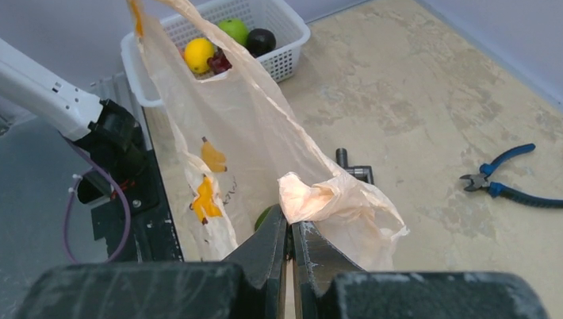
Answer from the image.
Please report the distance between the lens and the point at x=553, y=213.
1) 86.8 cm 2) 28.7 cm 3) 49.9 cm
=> 3
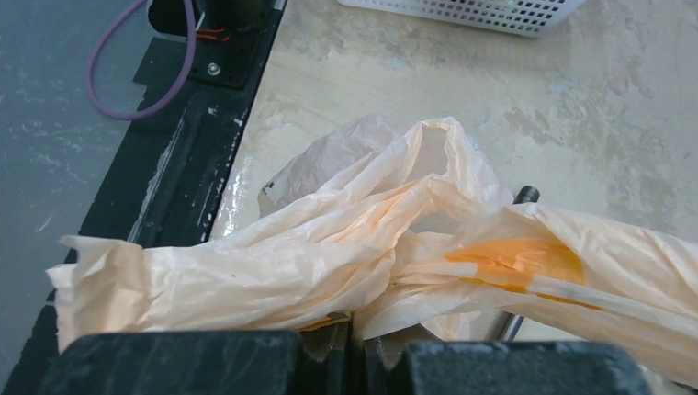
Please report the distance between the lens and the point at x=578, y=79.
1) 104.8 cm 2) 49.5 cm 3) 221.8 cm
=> 2
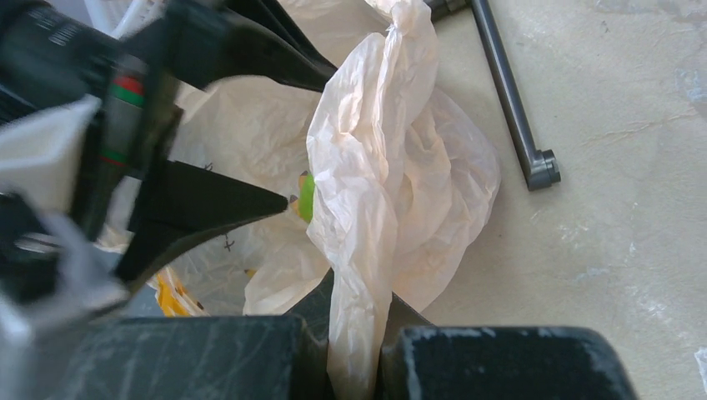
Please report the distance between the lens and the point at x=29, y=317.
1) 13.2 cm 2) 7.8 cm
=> 2
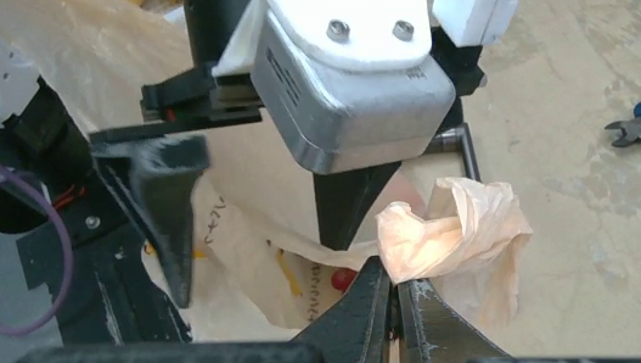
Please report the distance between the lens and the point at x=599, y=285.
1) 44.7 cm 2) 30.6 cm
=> 1
